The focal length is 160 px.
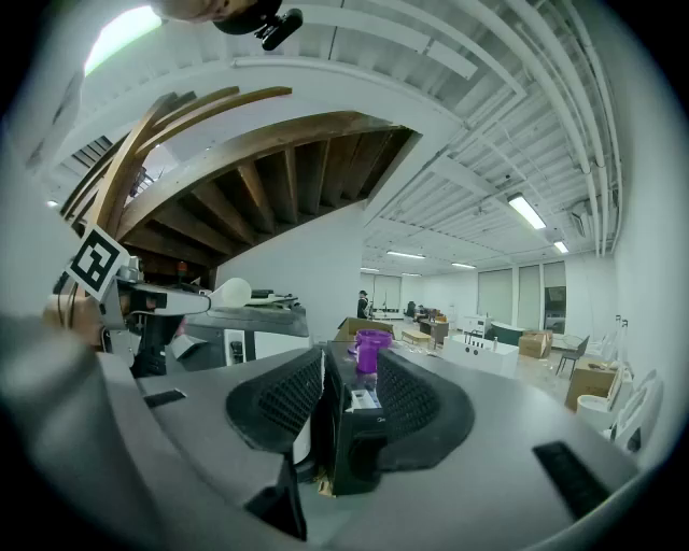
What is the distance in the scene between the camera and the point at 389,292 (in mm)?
5289

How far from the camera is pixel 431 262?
15.048 feet

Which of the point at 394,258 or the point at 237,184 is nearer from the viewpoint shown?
the point at 237,184

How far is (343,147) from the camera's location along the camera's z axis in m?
1.070

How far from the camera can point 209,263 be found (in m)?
1.537

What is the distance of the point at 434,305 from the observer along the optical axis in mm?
5219

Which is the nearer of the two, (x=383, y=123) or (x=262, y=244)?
(x=383, y=123)

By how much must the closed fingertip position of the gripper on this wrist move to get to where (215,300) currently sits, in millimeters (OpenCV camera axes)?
(-190, -6, 100)

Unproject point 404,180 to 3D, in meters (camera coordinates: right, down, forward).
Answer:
(0.612, -0.935, 1.530)

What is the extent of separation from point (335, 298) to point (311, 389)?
6.437ft

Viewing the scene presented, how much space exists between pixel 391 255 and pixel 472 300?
3.138m

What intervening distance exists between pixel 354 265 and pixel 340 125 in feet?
5.192

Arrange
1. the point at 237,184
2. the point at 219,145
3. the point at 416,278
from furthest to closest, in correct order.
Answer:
the point at 416,278 > the point at 237,184 > the point at 219,145

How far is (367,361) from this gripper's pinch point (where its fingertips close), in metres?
0.653

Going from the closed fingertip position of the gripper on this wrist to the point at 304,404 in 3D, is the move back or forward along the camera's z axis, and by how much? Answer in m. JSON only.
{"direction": "back", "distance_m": 0.030}

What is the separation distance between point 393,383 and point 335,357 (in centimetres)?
79.3

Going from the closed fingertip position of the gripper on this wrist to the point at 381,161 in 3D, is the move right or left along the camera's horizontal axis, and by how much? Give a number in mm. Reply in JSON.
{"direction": "right", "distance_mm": 390}

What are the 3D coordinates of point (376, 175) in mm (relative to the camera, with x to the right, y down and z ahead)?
(365, -1122, 1782)

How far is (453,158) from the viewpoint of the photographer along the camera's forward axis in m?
1.325

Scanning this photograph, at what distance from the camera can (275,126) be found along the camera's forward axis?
2.251 ft

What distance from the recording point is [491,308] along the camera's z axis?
4.132 metres

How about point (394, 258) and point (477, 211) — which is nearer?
point (477, 211)

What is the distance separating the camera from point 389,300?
527.7 cm

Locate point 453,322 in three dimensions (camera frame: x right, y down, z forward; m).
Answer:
(3.769, 1.844, 4.948)

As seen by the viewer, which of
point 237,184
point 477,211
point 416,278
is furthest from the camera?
point 416,278

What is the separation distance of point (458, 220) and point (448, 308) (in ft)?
12.069

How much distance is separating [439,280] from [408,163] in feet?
16.676
